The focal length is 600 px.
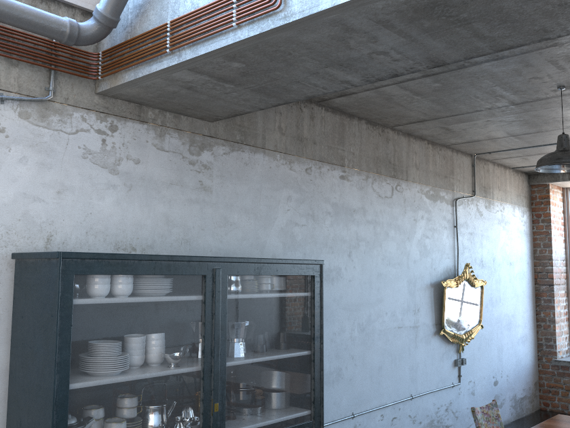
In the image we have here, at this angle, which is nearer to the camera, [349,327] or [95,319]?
[95,319]

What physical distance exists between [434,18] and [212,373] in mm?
2610

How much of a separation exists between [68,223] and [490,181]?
695 centimetres

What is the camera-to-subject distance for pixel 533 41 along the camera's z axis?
3230 mm

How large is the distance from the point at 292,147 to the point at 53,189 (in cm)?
249

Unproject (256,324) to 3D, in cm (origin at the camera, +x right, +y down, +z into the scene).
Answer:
(-21, 81, 443)

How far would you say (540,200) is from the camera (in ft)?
33.8

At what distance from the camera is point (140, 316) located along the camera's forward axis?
12.0ft

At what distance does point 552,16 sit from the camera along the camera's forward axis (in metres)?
2.92

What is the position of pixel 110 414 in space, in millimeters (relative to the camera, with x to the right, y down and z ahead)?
(-1015, 1165, 3479)

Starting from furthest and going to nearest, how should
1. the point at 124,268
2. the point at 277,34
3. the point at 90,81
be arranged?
the point at 90,81
the point at 124,268
the point at 277,34

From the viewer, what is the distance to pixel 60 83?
13.0 ft

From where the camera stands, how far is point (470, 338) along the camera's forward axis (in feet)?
26.8

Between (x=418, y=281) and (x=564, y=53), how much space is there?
134 inches

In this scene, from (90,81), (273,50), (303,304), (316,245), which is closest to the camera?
(273,50)

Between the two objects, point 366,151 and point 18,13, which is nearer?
point 18,13

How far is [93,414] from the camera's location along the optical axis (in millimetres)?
3400

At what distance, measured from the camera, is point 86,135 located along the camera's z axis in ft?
13.4

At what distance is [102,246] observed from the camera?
13.6ft

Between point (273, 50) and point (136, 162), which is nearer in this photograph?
point (273, 50)

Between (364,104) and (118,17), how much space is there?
9.84 ft

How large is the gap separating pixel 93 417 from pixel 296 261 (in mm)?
1958

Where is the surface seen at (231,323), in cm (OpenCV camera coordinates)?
(-38, 77, 424)
